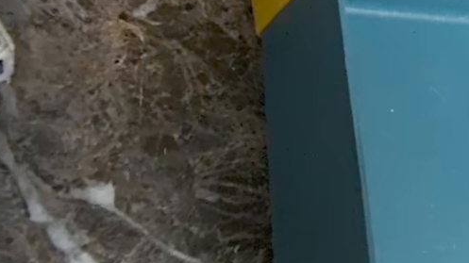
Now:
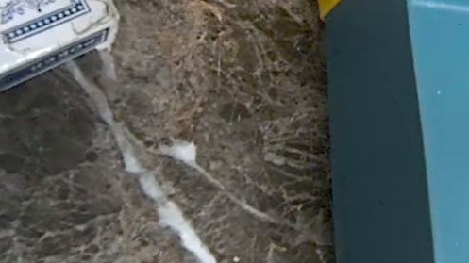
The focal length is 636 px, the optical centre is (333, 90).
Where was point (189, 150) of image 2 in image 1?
[106, 192]
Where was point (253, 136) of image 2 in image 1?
[182, 170]
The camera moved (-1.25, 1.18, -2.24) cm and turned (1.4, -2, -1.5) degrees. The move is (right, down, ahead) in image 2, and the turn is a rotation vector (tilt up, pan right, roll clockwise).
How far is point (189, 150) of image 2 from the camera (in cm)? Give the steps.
Same point in image 1: (106, 192)
Lens distortion: small, but non-square pixels can throw off triangulation
Estimated depth ≈ 20.3 cm
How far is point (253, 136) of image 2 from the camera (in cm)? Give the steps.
Same point in image 1: (182, 170)
Lens distortion: small, but non-square pixels can throw off triangulation
Estimated depth ≈ 21.3 cm
